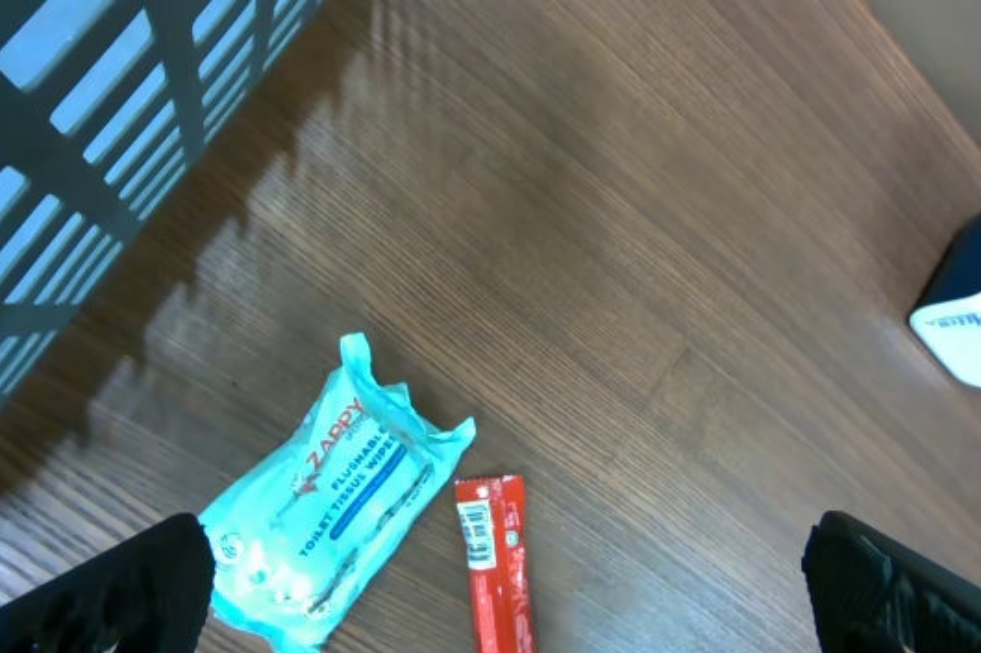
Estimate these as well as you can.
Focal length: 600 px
Suppose the teal wipes pack is dragged straight away from the red stick packet at 493,498. Which way does it move in the camera's view, left or right?
Left
If this photo were printed on thin paper and viewed from the printed side, on which side would the teal wipes pack be: right or left?
Left
